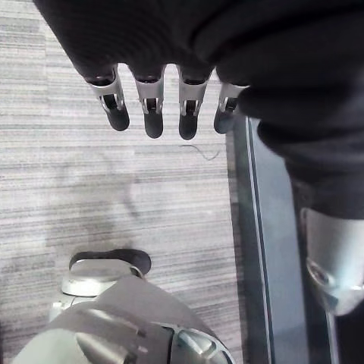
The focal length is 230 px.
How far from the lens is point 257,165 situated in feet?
1.687

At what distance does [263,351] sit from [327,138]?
70.1 centimetres

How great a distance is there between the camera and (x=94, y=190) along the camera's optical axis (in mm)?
537

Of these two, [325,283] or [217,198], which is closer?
[325,283]

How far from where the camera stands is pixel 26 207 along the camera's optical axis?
1.649ft

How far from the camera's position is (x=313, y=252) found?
8.2cm

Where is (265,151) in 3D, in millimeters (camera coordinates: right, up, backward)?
(188, 68, -521)

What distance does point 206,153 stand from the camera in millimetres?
605

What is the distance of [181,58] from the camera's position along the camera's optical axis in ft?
0.277

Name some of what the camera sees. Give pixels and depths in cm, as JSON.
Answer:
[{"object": "grey floor", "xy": [21, 151], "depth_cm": 51.2}]

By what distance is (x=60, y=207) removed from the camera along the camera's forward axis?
51.8 centimetres

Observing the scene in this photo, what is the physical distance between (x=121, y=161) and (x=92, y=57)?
485 millimetres

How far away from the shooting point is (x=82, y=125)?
0.545 meters

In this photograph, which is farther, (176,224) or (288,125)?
(176,224)

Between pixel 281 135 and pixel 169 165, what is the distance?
0.519 m

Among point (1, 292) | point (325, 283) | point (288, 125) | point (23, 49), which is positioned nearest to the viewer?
point (288, 125)

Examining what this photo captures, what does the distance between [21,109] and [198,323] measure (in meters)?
0.569

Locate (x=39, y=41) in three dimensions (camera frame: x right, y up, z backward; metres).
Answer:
(-0.330, 0.322, -0.543)
